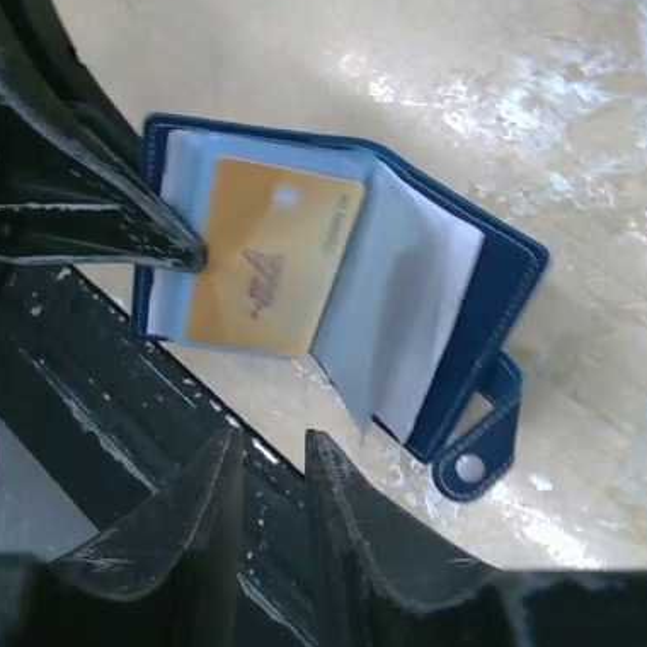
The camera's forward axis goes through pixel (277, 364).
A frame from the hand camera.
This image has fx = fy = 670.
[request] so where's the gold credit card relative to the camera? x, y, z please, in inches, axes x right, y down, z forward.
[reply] (0.1, -2.0, 9.6)
